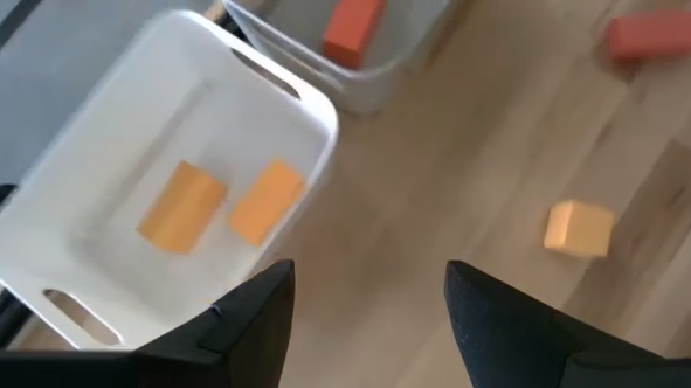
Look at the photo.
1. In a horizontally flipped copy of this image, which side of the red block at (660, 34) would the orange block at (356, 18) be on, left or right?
Right.
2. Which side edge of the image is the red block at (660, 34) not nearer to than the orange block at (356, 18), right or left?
Left.
